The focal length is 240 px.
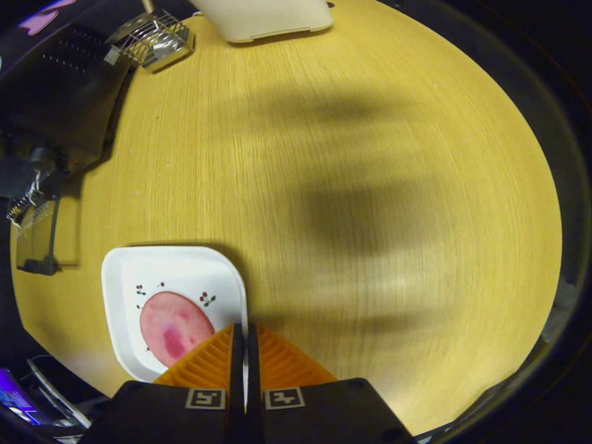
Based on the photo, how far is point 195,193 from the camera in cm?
16.5

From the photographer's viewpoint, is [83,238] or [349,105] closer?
[349,105]

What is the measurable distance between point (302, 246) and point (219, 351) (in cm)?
8.5

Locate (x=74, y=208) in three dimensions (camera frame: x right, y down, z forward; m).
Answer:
(-0.295, -0.027, 0.214)

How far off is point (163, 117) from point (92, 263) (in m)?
0.208

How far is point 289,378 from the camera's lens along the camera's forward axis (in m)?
0.077

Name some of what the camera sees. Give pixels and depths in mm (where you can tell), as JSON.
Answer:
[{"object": "wire rack", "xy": [160, 42]}, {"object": "wooden handle", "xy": [147, 2]}, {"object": "yellow wooden table", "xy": [322, 201], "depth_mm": 142}, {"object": "black toaster oven", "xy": [60, 100]}, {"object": "white square plate", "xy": [128, 280], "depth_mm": 162}]

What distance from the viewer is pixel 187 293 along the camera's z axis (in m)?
0.150

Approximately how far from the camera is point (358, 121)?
0.453ft

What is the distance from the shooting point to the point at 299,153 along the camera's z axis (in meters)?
0.147

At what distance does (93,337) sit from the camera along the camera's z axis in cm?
19.4

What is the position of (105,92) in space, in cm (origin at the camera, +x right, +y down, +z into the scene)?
(-21.6, -19.0, 17.1)

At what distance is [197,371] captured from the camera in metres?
0.076

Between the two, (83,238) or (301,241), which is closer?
(301,241)

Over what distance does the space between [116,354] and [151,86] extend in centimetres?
33.7

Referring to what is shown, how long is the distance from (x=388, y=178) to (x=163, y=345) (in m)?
0.215

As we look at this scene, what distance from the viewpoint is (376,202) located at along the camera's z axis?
0.135m
